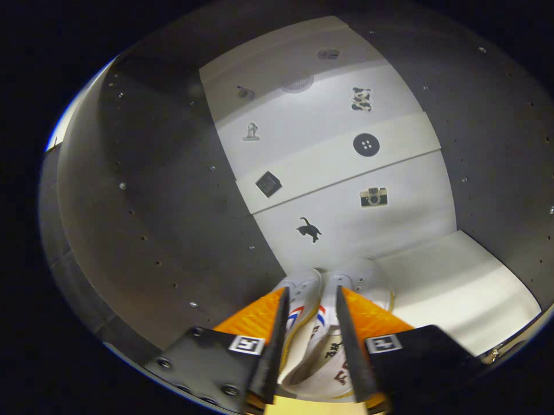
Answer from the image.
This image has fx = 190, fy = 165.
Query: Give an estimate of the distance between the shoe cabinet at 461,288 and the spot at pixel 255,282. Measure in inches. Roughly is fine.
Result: 11 inches
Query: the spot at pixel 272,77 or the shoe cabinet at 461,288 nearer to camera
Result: the shoe cabinet at 461,288
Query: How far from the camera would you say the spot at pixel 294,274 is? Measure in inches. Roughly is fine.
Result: 12 inches
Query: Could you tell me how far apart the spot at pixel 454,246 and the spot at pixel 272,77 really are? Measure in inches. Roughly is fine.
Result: 17 inches
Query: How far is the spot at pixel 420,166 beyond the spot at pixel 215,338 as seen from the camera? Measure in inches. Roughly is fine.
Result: 6 inches
